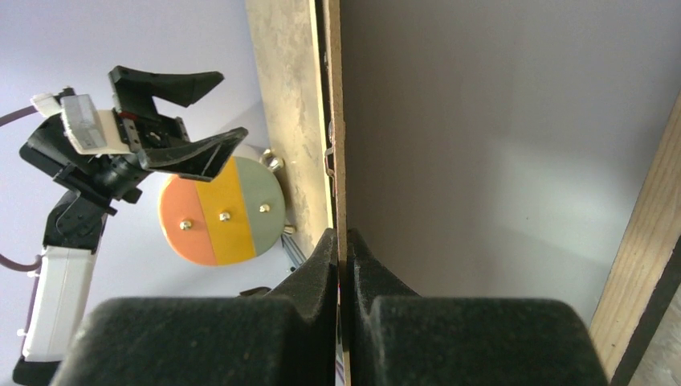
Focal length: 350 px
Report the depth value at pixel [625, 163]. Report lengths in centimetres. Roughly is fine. 14 cm
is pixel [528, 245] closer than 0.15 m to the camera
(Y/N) N
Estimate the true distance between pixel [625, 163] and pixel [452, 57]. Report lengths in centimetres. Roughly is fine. 11 cm
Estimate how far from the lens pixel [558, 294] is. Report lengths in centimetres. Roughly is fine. 18 cm
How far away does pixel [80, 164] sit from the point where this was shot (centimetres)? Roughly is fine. 42 cm
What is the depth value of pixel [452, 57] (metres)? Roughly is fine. 0.21 m
